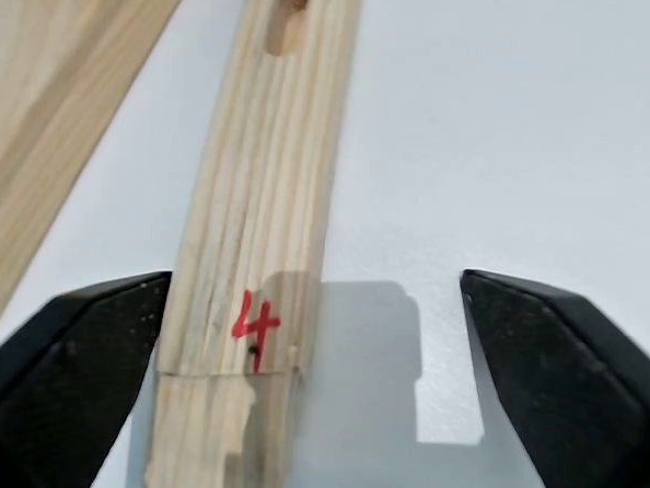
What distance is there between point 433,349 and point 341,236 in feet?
0.147

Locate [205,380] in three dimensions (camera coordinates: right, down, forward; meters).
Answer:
(-0.031, 0.035, 0.084)

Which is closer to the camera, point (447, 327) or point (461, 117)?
point (447, 327)

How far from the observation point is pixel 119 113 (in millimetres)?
146

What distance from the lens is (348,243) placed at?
0.110m

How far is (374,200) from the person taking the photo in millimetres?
114

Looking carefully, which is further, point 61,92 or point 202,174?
point 61,92

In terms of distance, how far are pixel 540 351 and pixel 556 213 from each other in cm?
5.6

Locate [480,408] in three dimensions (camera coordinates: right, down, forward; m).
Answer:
(0.042, 0.044, 0.089)

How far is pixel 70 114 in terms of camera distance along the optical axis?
13.5 cm

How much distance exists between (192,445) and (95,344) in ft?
0.113

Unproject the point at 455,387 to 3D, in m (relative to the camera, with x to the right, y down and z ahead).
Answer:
(0.036, 0.040, 0.091)

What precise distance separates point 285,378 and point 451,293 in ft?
0.180

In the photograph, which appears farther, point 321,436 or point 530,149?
point 530,149

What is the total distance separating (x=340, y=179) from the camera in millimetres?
118

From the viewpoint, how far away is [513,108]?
0.118 meters

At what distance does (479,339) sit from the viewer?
92 mm

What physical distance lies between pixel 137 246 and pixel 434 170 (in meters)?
0.110

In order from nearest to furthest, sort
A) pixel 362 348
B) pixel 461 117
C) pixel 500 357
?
pixel 500 357 < pixel 362 348 < pixel 461 117

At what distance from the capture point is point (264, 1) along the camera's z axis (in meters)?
0.126

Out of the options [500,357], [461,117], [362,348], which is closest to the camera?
[500,357]

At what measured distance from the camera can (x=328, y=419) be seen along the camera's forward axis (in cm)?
9.3

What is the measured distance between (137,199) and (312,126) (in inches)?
2.96
